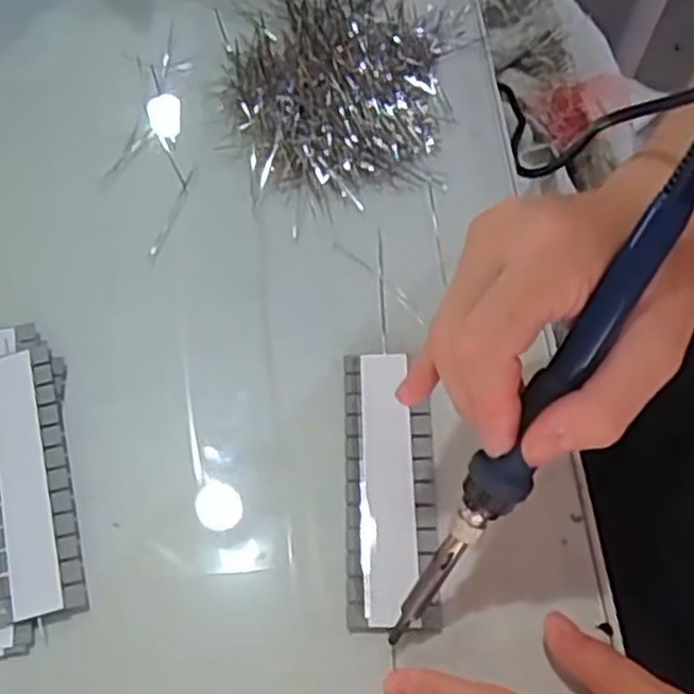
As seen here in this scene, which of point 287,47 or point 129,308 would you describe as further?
point 287,47

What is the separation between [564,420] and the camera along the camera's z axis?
10.61 inches

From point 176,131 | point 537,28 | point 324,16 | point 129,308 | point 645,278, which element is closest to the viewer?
point 645,278

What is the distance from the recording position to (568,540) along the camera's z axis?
0.353 meters

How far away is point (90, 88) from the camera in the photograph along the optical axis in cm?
47.9

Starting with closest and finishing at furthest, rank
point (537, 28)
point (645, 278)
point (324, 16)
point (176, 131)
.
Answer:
point (645, 278), point (176, 131), point (324, 16), point (537, 28)

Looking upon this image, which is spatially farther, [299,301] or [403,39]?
[403,39]

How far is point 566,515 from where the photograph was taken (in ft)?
1.173

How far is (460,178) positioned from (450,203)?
17mm

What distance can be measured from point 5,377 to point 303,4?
0.284 m

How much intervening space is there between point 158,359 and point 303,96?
6.58 inches

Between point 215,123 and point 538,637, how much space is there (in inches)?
12.15

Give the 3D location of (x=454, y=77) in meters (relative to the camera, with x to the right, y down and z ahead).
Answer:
(0.059, -0.151, 0.480)

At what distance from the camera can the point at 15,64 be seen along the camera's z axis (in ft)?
1.576

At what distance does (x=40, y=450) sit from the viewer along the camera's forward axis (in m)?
0.358

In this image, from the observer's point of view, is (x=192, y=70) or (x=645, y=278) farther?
(x=192, y=70)

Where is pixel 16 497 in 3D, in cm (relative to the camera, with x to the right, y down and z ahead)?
(-14.6, 6.7, 34.5)

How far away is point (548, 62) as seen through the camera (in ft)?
3.281

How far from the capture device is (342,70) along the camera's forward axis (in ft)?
1.539

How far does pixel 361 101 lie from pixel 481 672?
0.299 m

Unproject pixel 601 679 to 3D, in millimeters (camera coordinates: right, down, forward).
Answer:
(95, 126, 309)

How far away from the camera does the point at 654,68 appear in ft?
5.840

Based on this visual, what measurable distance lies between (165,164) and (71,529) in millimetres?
205
